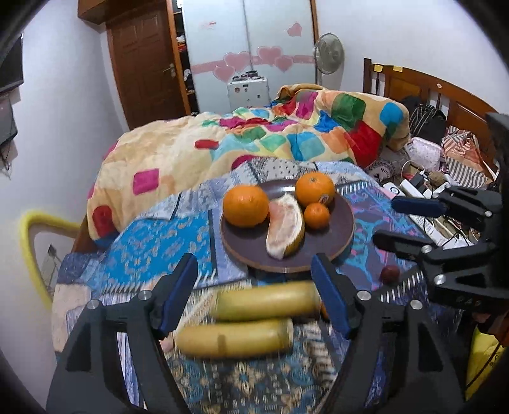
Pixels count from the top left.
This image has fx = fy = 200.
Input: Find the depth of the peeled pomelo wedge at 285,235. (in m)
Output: 0.245 m.
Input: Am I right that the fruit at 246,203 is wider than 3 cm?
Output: Yep.
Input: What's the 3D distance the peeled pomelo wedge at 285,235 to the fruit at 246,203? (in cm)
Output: 6.7 cm.
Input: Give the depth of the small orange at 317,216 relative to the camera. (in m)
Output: 0.253 m.
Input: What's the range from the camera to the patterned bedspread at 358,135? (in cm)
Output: 59.5 cm.
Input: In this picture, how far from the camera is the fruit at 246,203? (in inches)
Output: 10.3 in.
